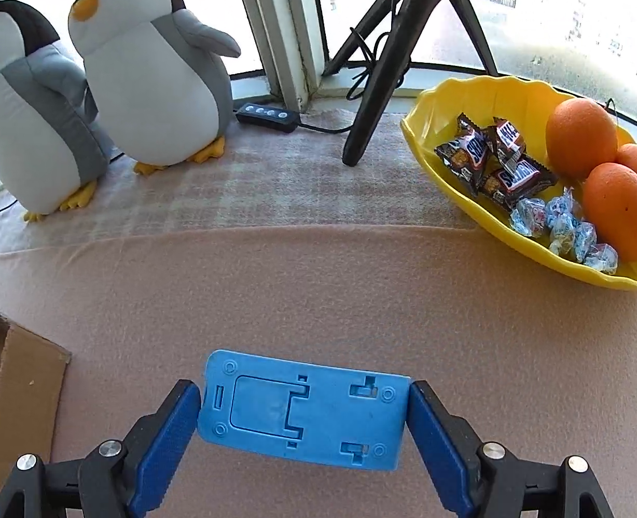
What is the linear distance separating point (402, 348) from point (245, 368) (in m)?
0.101

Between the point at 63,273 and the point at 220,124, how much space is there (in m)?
0.210

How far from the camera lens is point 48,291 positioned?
0.234 m

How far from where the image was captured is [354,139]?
9.51 inches

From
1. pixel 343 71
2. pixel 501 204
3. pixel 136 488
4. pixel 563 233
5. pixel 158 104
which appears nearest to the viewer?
pixel 136 488

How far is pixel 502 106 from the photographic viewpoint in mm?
237

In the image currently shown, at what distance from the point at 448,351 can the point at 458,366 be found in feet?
0.036

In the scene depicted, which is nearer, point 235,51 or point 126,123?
point 235,51

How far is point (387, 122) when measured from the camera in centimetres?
28.4

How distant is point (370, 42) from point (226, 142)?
0.168 meters

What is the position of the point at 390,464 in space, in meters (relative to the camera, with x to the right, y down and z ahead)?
(0.027, 0.071, 0.094)

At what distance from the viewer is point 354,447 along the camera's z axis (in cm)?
9.7

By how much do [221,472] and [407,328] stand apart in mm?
138

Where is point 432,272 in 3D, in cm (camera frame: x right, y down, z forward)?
(7.3, 0.7, 19.6)

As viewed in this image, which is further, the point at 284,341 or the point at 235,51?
the point at 235,51

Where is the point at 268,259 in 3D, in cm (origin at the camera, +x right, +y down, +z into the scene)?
(-3.3, 0.0, 21.5)

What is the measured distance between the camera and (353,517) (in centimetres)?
12.7

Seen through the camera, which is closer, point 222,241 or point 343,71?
point 222,241

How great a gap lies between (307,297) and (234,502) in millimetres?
132

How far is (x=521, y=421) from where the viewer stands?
0.140m

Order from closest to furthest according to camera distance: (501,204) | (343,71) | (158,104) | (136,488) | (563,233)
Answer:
(136,488) → (563,233) → (501,204) → (158,104) → (343,71)

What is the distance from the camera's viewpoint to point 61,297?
0.743 feet

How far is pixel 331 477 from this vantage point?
0.140m
